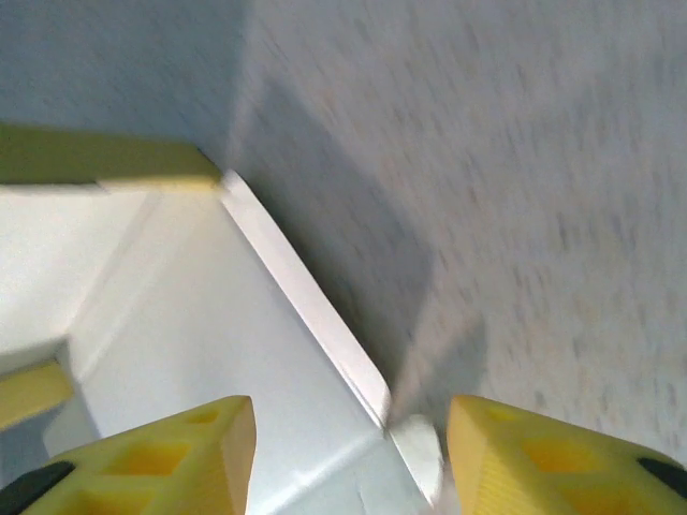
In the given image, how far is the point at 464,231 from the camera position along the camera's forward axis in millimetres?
143

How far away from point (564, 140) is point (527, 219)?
0.026 meters

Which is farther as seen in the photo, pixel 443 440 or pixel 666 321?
pixel 443 440

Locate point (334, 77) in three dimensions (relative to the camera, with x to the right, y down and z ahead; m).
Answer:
(-0.004, -0.072, 0.165)

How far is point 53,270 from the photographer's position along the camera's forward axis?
0.694 ft

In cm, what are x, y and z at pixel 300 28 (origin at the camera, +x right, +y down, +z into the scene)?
(-1.9, -9.6, 17.1)

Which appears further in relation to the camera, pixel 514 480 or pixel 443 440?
pixel 443 440

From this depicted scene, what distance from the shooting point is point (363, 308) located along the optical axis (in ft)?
0.541

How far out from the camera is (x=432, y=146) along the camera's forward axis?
0.482ft

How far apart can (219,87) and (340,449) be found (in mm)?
171

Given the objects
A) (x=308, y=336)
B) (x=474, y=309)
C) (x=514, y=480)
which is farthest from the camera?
(x=308, y=336)

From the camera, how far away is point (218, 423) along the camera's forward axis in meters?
0.076

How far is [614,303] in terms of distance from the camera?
12.2cm

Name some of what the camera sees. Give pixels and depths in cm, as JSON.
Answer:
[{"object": "box", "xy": [216, 322], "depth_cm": 20.7}]

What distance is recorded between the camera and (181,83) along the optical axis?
209 millimetres

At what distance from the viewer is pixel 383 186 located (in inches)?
6.19

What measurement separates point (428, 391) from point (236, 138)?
0.449 ft

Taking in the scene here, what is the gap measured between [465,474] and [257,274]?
132 millimetres
